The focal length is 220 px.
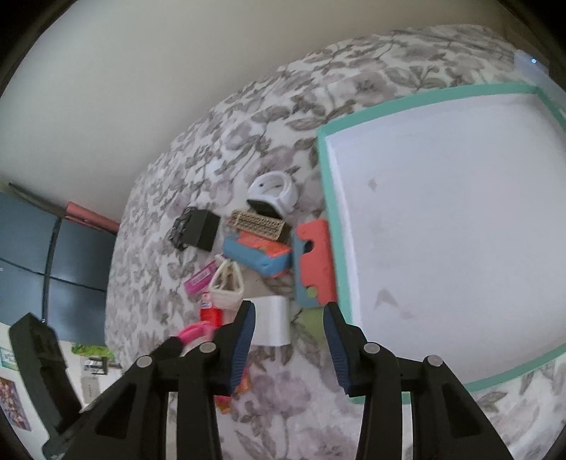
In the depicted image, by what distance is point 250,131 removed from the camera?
29.4cm

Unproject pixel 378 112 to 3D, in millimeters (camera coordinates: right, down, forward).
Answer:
(87, -130, 164)

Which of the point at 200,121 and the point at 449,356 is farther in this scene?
the point at 200,121

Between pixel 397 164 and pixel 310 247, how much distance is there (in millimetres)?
107

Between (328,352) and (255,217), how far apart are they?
0.15 m

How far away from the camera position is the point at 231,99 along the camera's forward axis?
0.40 metres

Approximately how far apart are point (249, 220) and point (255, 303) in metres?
0.09

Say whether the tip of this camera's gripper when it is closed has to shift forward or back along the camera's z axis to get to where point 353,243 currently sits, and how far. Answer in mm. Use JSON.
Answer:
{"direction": "forward", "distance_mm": 41}

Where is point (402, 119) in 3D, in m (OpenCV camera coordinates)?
(0.113, -0.128, 0.163)

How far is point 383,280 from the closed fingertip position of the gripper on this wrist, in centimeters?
7.5

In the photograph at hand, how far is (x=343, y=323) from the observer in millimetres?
94

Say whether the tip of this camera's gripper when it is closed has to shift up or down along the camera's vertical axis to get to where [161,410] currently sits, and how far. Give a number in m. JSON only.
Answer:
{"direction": "down", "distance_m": 0.022}

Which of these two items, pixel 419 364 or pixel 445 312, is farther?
pixel 445 312

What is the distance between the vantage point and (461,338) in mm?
105

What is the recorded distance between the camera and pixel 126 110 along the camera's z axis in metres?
0.43

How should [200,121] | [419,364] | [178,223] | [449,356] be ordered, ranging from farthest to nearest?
[200,121]
[178,223]
[449,356]
[419,364]

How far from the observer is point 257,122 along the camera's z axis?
28.4 cm

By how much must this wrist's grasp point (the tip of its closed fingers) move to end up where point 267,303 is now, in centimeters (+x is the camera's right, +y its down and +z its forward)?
(-1.7, 0.7, 4.3)

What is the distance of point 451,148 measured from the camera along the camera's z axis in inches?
5.30

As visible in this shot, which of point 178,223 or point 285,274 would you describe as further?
point 178,223

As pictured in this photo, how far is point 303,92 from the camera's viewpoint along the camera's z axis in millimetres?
241

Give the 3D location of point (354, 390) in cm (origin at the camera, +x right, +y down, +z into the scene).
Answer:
(2.5, 5.1, 6.5)

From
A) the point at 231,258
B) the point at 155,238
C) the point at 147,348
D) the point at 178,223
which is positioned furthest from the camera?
the point at 155,238

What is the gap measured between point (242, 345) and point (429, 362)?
0.263 feet

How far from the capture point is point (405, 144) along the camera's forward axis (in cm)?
16.1

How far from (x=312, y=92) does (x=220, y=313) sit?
0.30m

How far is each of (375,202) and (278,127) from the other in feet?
0.60
